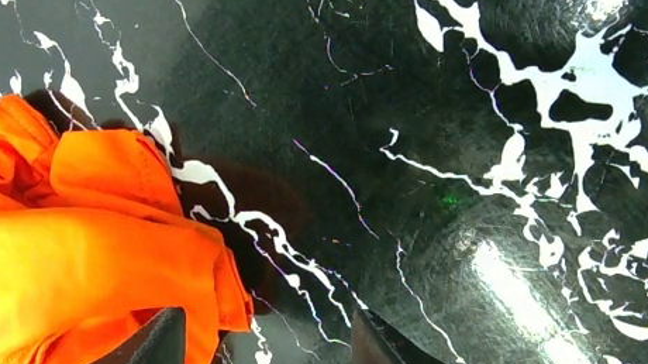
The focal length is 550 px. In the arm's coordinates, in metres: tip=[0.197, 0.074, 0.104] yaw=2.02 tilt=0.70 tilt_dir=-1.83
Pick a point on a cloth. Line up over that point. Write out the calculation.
Cloth: at (59, 241)
Where the gripper would land: (398, 213)
Error right in the image: about -0.138 m
Error up in the image: about -0.022 m
Image right, in the arm's axes = (cos(yaw), sin(yaw)) = (cos(2.02), sin(2.02)) = (-0.434, 0.901)
Image up, in the arm's axes = (-sin(yaw), cos(yaw)) = (-0.901, -0.434)
Move = error right * image right + error up * image up = -0.138 * (-0.434, 0.901) + (-0.022) * (-0.901, -0.434) = (0.080, -0.115) m
Goal = tip + move = (0.197, 0.074) + (0.080, -0.115) = (0.277, -0.041) m
Distance to move = sqrt(0.080^2 + (-0.115)^2) = 0.140 m
Already lined up (within 0.02 m)? 0.140 >= 0.02, so no
